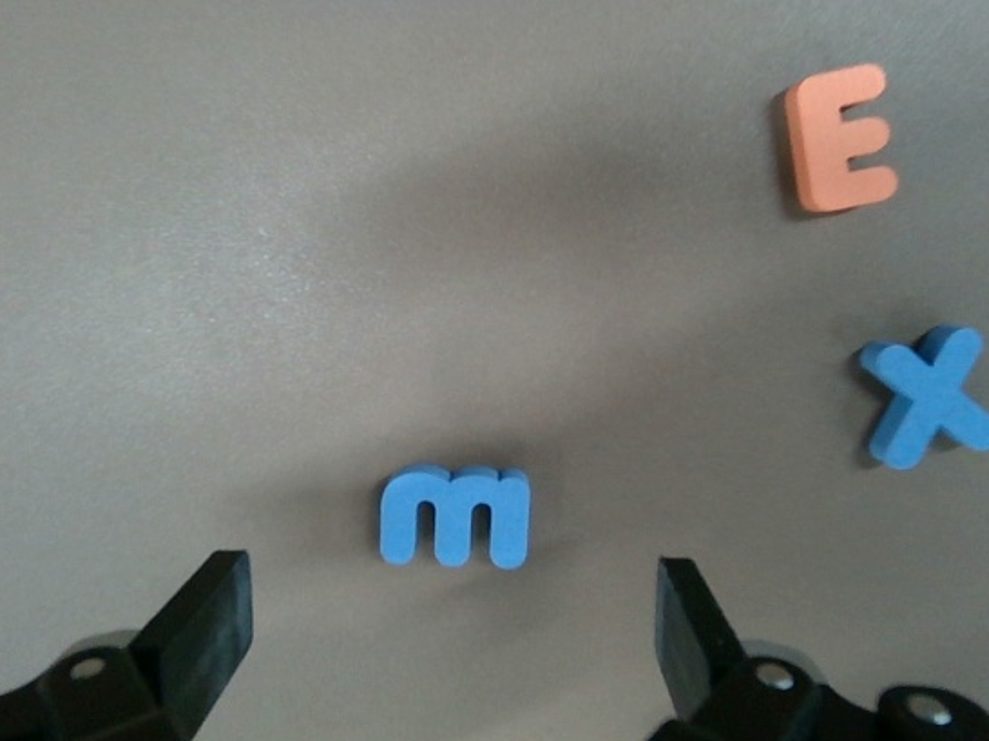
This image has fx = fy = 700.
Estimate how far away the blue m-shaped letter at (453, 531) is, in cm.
17.9
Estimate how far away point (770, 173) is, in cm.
17.1
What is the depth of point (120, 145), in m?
0.167
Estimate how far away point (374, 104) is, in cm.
16.7
